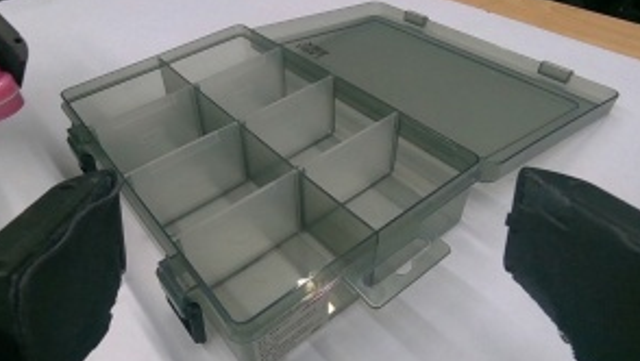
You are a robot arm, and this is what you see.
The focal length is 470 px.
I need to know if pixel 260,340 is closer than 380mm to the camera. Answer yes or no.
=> yes
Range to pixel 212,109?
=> about 258mm
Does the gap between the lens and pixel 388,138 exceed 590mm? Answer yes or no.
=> no
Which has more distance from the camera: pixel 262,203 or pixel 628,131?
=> pixel 628,131
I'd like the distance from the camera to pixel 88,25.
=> about 427mm
